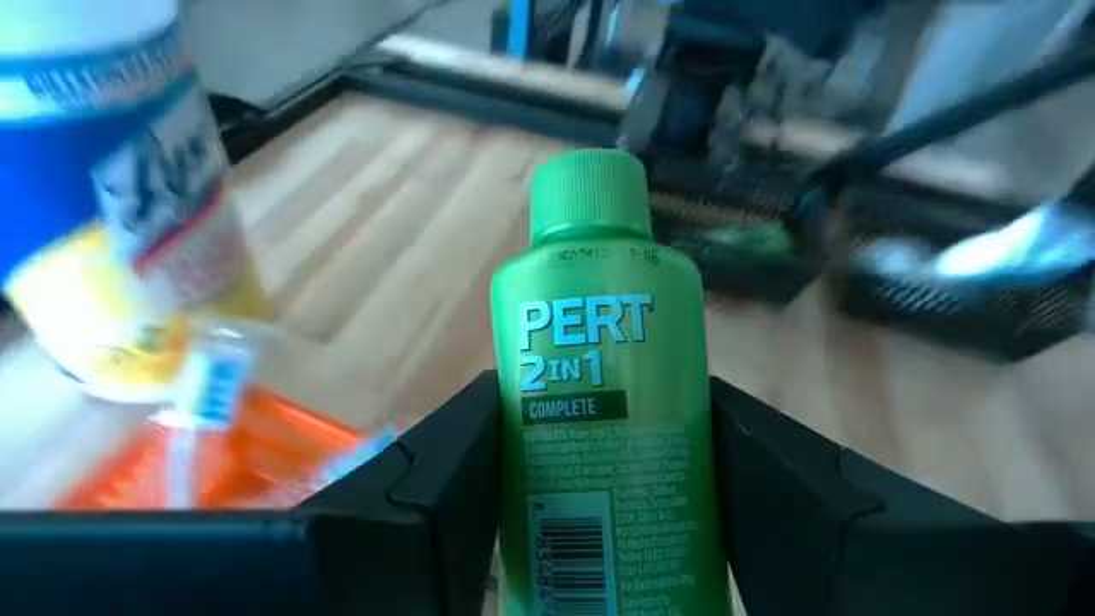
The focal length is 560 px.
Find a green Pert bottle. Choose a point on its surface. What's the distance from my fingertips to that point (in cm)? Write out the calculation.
Where the fingertips would meet: pixel (602, 409), depth ≈ 11.0 cm
Green Pert bottle: pixel (609, 515), depth ≈ 8.4 cm
Ahead = object depth - fingertip depth = 8.4 - 11.0 = -2.6 cm
Right of the fingertips ≈ -0.1 cm
Down from the fingertips ≈ 1.2 cm
Straight-line distance = sqrt(ahead^2 + right^2 + down^2) = sqrt((-2.6)^2 + (-0.1)^2 + 1.2^2) = 2.9 cm
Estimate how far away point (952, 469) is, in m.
0.325
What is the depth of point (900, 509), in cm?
5.9
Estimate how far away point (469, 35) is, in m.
2.967
